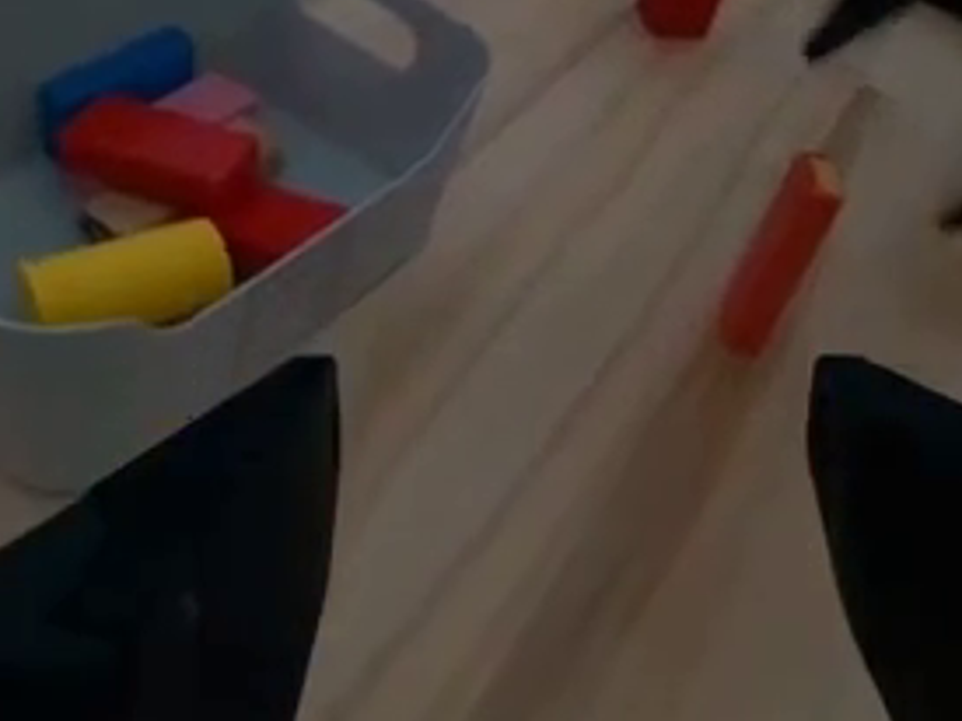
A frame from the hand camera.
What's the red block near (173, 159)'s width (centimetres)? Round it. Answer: 3 centimetres.
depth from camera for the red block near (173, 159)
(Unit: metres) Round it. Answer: 0.38 metres.
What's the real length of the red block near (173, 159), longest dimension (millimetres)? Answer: 67 millimetres.
